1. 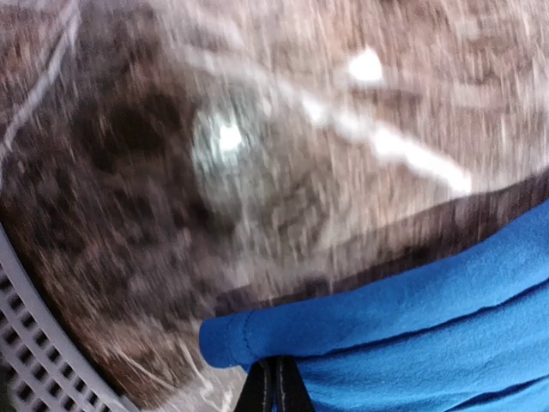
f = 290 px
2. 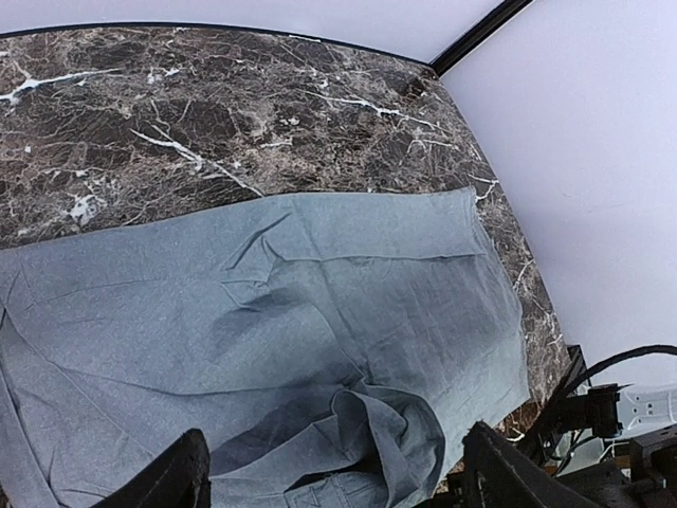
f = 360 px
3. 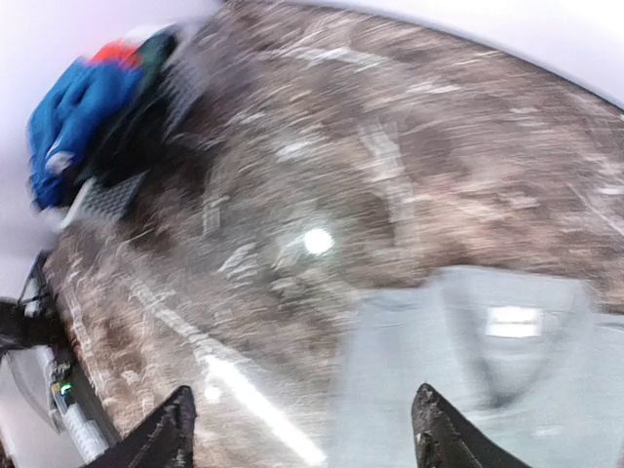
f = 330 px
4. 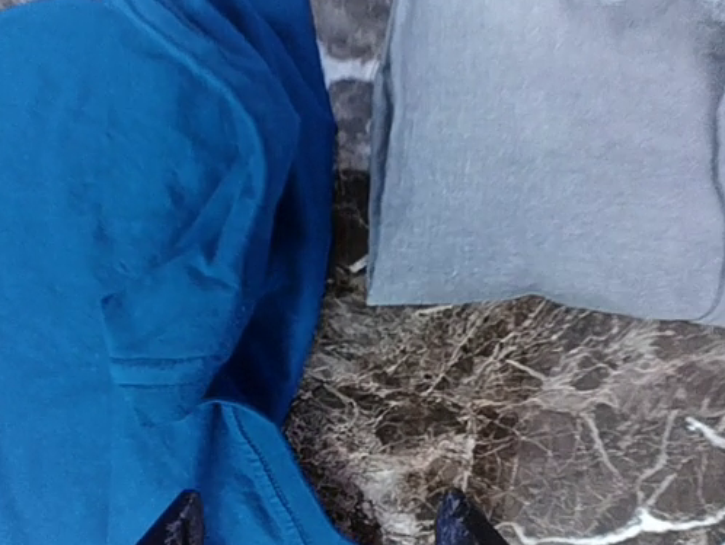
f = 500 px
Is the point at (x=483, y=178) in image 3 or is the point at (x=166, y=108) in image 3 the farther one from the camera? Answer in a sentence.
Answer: Out of the point at (x=483, y=178) in image 3 and the point at (x=166, y=108) in image 3, the one further from the camera is the point at (x=166, y=108) in image 3.
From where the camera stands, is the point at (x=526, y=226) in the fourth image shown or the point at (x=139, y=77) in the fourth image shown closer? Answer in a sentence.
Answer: Comparing the point at (x=526, y=226) in the fourth image shown and the point at (x=139, y=77) in the fourth image shown, the smaller distance from the camera belongs to the point at (x=526, y=226) in the fourth image shown.
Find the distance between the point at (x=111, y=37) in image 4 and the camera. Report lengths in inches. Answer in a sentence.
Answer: The distance between the camera and the point at (x=111, y=37) in image 4 comes out to 7.3 inches.
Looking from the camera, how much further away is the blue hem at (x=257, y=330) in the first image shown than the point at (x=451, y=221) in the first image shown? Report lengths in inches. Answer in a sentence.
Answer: The depth offset of the blue hem at (x=257, y=330) in the first image shown relative to the point at (x=451, y=221) in the first image shown is 0.9 inches.
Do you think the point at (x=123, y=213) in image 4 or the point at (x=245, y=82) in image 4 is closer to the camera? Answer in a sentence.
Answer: From the camera's viewpoint, the closer of the point at (x=123, y=213) in image 4 and the point at (x=245, y=82) in image 4 is the point at (x=245, y=82) in image 4.
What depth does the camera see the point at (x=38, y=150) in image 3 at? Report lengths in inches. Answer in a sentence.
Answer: The distance between the camera and the point at (x=38, y=150) in image 3 comes out to 14.3 inches.
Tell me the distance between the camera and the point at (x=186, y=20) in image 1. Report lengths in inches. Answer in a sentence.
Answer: The z-distance from the camera to the point at (x=186, y=20) in image 1 is 2.6 inches.
